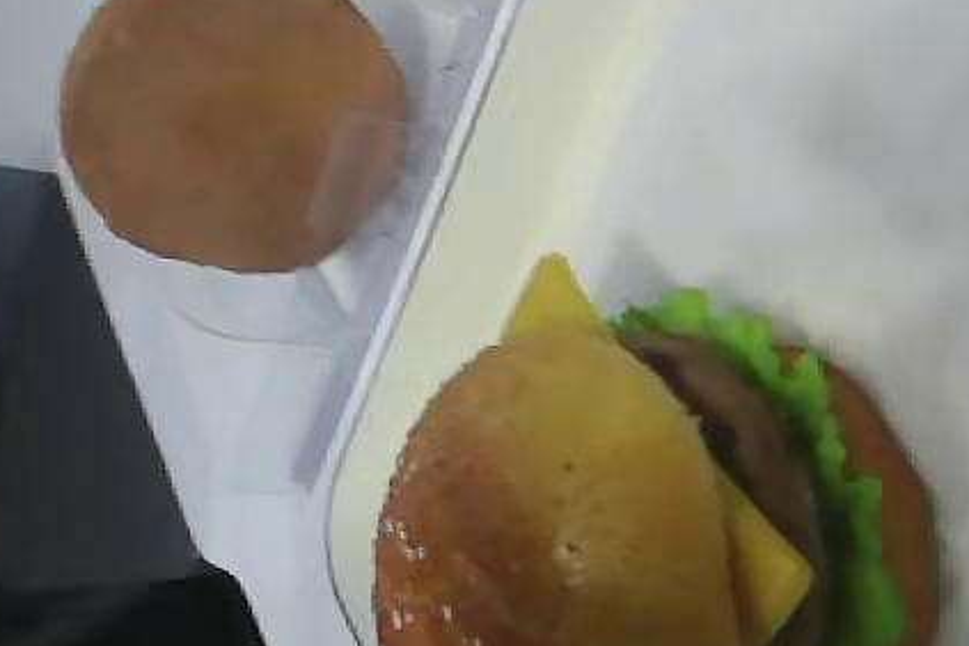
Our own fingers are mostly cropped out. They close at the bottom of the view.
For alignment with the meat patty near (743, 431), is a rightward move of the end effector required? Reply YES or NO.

YES

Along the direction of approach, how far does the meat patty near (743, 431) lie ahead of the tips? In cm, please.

About 6.6 centimetres

